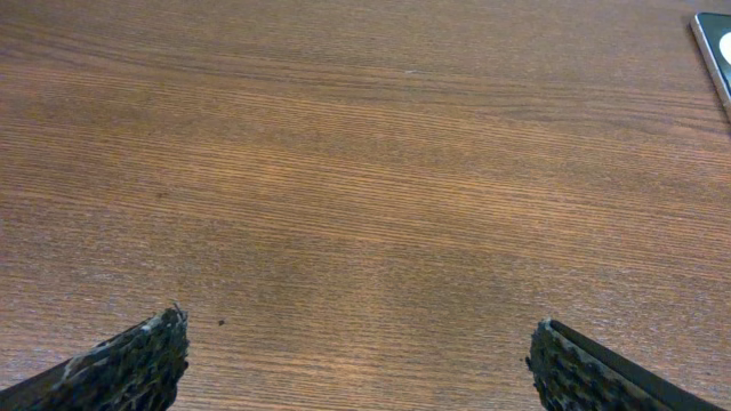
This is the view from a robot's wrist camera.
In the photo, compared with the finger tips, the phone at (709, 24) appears higher.
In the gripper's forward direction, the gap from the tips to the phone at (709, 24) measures 26.2 cm.
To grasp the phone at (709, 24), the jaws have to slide right.
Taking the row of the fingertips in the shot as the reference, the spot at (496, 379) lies below it.
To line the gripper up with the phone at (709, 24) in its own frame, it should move 27.8 cm right and 7.3 cm up.
